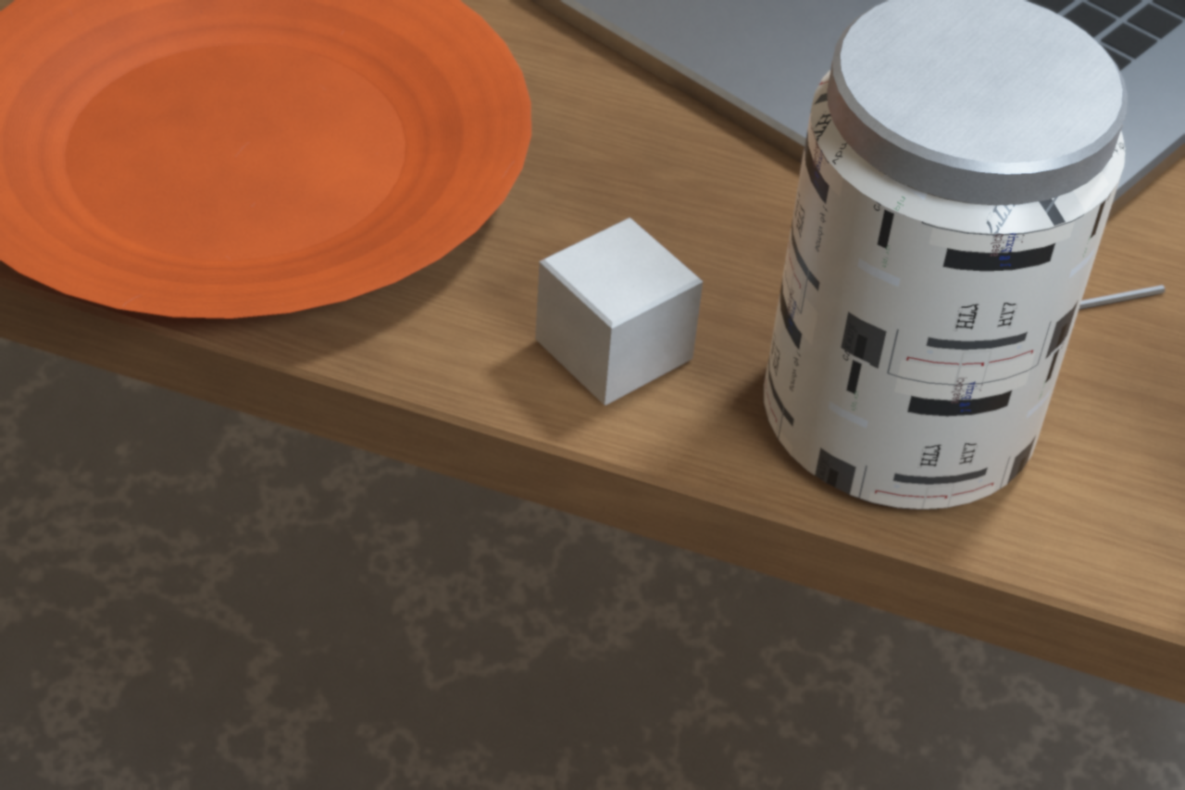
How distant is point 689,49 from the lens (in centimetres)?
79.1

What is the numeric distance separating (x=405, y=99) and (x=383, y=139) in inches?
0.88

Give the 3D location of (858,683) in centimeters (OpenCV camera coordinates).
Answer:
(21.9, 23.8, 170.6)

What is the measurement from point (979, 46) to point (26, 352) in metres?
1.470

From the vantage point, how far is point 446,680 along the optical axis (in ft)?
5.527

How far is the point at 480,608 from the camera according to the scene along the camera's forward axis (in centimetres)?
173.8

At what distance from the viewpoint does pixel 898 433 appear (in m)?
0.621

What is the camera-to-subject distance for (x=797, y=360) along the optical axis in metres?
0.632

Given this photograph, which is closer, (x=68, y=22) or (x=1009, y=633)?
(x=1009, y=633)

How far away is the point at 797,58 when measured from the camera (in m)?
0.791

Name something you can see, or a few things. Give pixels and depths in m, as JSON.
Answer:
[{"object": "jar", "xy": [941, 245], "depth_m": 0.566}, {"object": "plate", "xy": [249, 147], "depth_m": 0.748}]

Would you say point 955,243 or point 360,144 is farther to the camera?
point 360,144

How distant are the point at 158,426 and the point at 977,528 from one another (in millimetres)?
1313

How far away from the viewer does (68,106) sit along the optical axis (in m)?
0.755

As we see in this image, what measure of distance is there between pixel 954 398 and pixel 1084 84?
0.321 ft

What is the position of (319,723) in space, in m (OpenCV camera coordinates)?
(-0.217, 0.262, 1.648)

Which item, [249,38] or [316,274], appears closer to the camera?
[316,274]

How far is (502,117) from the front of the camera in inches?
29.41
